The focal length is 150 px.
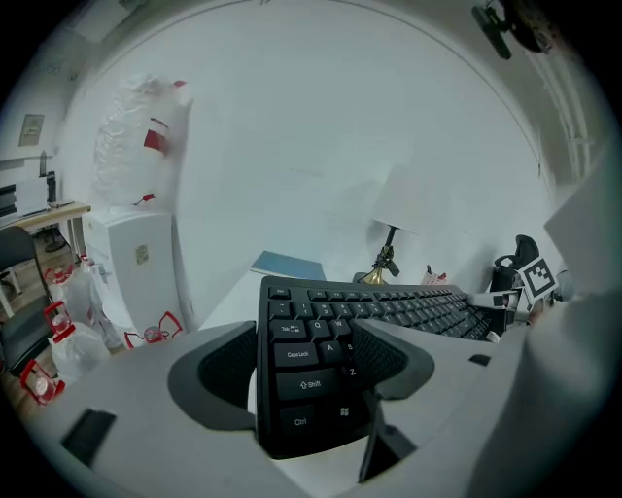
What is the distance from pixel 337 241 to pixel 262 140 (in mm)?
437

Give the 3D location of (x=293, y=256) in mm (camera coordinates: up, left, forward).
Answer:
(-30, 60, 526)

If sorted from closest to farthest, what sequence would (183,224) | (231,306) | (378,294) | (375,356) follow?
1. (375,356)
2. (378,294)
3. (231,306)
4. (183,224)

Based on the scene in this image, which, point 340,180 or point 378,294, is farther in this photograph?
point 340,180

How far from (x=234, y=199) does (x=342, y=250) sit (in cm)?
42.6

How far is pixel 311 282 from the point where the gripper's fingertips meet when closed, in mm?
34

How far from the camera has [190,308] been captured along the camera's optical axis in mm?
603

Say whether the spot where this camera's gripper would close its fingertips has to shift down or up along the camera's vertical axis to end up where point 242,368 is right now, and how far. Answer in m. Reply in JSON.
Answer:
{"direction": "down", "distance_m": 0.028}

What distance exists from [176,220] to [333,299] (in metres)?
0.699

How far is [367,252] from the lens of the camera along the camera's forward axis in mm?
526

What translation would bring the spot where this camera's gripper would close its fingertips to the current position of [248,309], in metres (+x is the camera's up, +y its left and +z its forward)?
(-0.061, 0.123, 0.138)

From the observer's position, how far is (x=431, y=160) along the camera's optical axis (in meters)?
0.426

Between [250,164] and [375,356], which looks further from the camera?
[250,164]

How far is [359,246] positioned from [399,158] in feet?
1.184

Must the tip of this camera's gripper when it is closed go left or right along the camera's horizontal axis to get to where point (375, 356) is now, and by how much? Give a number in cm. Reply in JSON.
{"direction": "right", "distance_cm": 3.3}

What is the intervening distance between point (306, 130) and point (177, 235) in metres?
0.656

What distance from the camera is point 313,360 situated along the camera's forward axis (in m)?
0.089

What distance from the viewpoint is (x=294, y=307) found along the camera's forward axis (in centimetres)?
11.5

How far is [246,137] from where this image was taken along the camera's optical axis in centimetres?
40.9

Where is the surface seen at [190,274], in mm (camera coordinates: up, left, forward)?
(-121, 545, 548)

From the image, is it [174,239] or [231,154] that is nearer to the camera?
[231,154]

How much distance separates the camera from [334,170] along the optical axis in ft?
1.471

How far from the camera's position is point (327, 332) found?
0.104 m

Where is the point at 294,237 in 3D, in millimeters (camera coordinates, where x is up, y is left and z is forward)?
(36, 54, 508)

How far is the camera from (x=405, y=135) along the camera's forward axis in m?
0.403

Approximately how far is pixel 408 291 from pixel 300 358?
0.466ft

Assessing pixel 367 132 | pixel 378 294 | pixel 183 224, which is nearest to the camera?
pixel 378 294
